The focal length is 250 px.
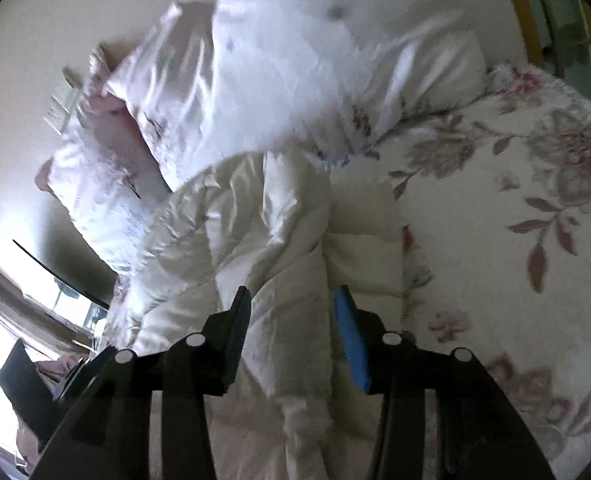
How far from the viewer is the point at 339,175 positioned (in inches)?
12.26

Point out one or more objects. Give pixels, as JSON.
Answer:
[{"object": "white garment", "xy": [252, 231]}, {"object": "bedspread", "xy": [515, 210]}]

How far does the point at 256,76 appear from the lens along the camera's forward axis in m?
0.225

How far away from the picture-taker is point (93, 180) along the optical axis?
14.61 inches

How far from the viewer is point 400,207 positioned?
0.226m

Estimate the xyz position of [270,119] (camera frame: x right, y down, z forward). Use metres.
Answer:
(-0.029, -0.136, 0.256)

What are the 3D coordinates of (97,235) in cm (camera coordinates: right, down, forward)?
(-49.4, -0.6, 47.5)

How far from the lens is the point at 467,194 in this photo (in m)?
0.185

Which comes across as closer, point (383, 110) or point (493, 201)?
point (493, 201)

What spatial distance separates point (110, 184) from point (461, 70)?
1.957ft

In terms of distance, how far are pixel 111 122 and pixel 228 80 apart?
0.890 feet

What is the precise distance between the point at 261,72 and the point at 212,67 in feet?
0.256

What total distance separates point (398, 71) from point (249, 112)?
0.174m

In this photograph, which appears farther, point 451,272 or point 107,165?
point 107,165

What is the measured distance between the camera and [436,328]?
14.9 centimetres

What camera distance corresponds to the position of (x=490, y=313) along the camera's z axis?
0.420 feet

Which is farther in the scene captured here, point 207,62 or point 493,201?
point 207,62

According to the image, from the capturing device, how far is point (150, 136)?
32.9 centimetres
